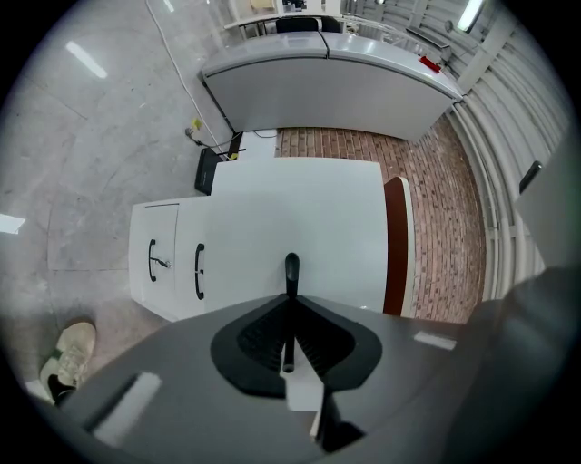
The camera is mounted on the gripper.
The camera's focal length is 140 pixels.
The image puts the spot at (186, 131) at a depth of 0.505 metres.
The spot at (186, 131) lies at a distance from the spot at (200, 162) of about 0.183 metres.
From the spot at (368, 125) to the spot at (269, 262) it is 1.177 metres.
Of the two, the spot at (331, 206) and the spot at (194, 178), the one nearest the camera is the spot at (331, 206).
